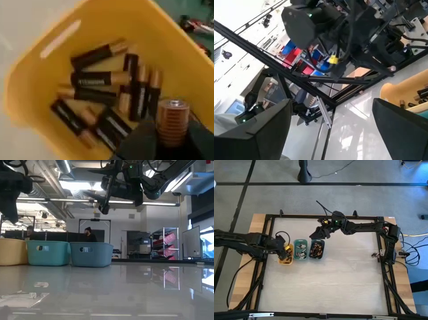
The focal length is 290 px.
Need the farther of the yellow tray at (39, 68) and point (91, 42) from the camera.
point (91, 42)

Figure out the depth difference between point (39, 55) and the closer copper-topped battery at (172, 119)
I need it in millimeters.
83

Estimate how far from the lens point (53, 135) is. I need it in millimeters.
184

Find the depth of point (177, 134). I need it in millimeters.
85

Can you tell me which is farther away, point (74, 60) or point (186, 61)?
point (74, 60)

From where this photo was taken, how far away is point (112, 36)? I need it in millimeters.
202

